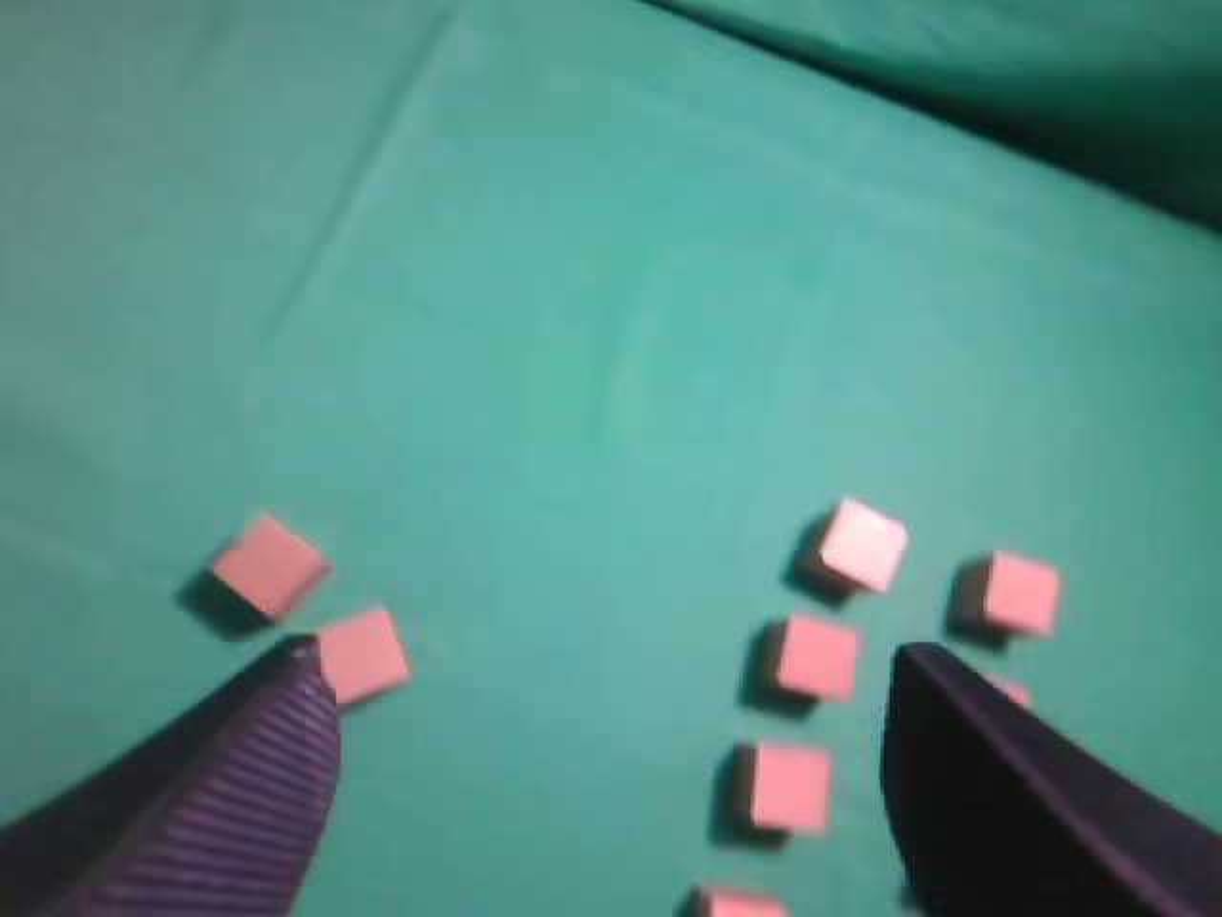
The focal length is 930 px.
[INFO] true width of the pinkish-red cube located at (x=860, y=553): 0.034 metres
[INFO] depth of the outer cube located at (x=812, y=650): 0.387 metres
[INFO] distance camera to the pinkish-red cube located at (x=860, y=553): 0.395 metres
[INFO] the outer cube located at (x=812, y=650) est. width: 0.033 metres
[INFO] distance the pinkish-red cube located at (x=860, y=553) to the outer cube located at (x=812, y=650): 0.045 metres
